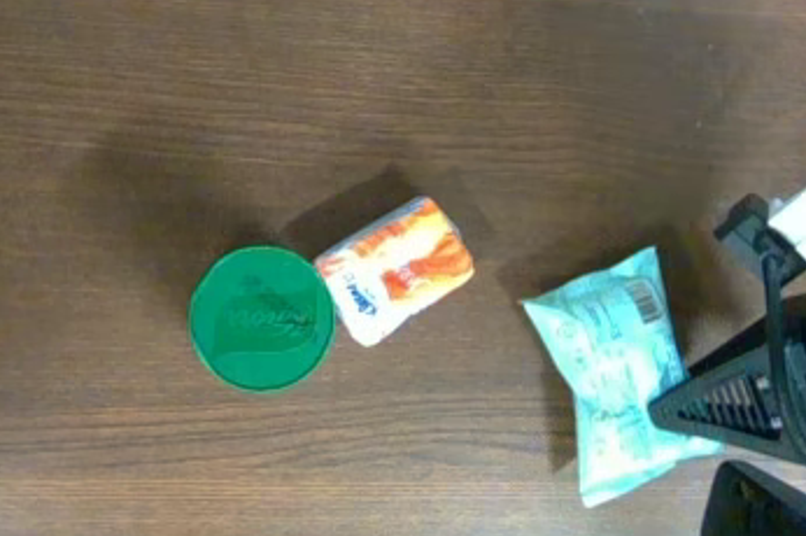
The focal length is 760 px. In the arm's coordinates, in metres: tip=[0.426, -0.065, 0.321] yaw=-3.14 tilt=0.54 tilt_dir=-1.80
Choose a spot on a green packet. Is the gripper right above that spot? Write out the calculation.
Green packet: pixel (602, 320)
Where the gripper would land: (258, 352)
Gap right in the picture ≈ 0.189 m
Gap up in the picture ≈ 0.014 m
Picture right, in the arm's axes = (cos(yaw), sin(yaw)) = (cos(-3.14), sin(-3.14)) = (-1.000, -0.002)
Picture up, in the arm's axes = (-sin(yaw), cos(yaw)) = (0.002, -1.000)
Move = gap right × picture right + gap up × picture up = 0.189 × (-1.000, -0.002) + 0.014 × (0.002, -1.000) = (-0.189, -0.014) m
Goal = tip + move = (0.426, -0.065) + (-0.189, -0.014) = (0.237, -0.079) m
Length of the move = √((-0.189)² + (-0.014)²) = 0.190 m
Lined up (within 0.02 m)? 0.190 ≥ 0.02, so no
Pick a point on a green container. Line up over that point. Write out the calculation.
Green container: pixel (259, 301)
Where the gripper would land: (258, 352)
Gap right in the picture ≈ 0.000 m
Gap up in the picture ≈ 0.023 m
Picture right, in the arm's axes = (cos(yaw), sin(yaw)) = (cos(-3.14), sin(-3.14)) = (-1.000, -0.002)
Picture up, in the arm's axes = (-sin(yaw), cos(yaw)) = (0.002, -1.000)
Move = gap right × picture right + gap up × picture up = 0.000 × (-1.000, -0.002) + 0.023 × (0.002, -1.000) = (0.000, -0.023) m
Goal = tip + move = (0.426, -0.065) + (0.000, -0.023) = (0.426, -0.088) m
Length of the move = √(0.000² + (-0.023)²) = 0.023 m
Lined up already (within 0.02 m)? 0.023 ≥ 0.02, so no
